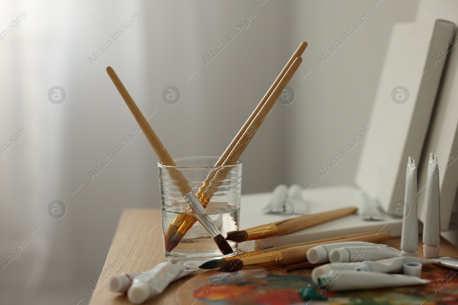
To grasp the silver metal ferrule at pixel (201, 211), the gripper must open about 1.0 cm.
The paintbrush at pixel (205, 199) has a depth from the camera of 47.4 cm.
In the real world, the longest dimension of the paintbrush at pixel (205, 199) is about 20.0 cm.
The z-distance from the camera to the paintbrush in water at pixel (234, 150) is 48.9 cm.
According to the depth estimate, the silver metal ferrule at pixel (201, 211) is 46.2 cm from the camera.
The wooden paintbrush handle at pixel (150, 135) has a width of 0.8 cm.
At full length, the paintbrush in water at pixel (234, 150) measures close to 20.6 cm.
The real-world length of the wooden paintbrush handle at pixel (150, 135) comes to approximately 11.9 cm.
